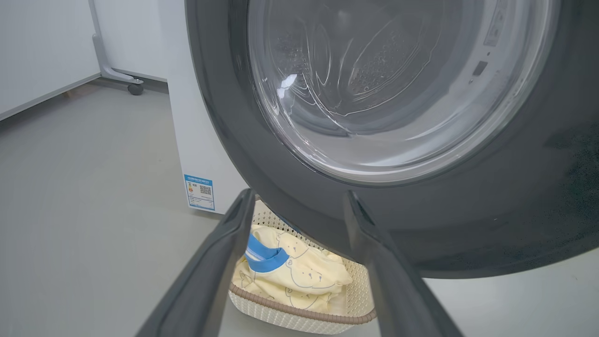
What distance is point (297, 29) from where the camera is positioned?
34.7cm

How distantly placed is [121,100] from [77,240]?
69.8 cm

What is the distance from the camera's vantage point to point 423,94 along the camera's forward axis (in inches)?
14.38

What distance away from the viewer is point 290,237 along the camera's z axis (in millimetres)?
467

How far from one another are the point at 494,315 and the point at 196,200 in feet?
2.486

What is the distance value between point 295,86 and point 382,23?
0.526 feet

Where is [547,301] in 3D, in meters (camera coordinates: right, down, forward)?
(0.664, 0.364, 0.570)

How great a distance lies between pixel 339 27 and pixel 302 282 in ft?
1.407

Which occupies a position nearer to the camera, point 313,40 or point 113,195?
point 313,40

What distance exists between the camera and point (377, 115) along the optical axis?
1.313 ft

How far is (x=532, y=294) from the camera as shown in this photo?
0.581 meters

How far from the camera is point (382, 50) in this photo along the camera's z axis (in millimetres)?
359

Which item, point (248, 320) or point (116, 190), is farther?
point (116, 190)

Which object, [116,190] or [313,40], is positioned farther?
[116,190]

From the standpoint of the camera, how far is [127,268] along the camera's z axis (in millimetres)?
455

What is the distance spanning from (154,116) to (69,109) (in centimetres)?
31.3

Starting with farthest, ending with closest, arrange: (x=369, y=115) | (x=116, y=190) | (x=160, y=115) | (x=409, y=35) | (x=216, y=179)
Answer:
(x=160, y=115), (x=116, y=190), (x=216, y=179), (x=369, y=115), (x=409, y=35)

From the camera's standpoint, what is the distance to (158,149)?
754mm

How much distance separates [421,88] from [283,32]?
234 mm

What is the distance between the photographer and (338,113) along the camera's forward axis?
413 millimetres

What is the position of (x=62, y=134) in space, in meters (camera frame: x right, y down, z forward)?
(-0.785, -0.103, 0.728)

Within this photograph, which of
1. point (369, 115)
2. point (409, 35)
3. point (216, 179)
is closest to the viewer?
point (409, 35)

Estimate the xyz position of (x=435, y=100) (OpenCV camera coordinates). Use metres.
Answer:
(0.219, -0.103, 0.364)
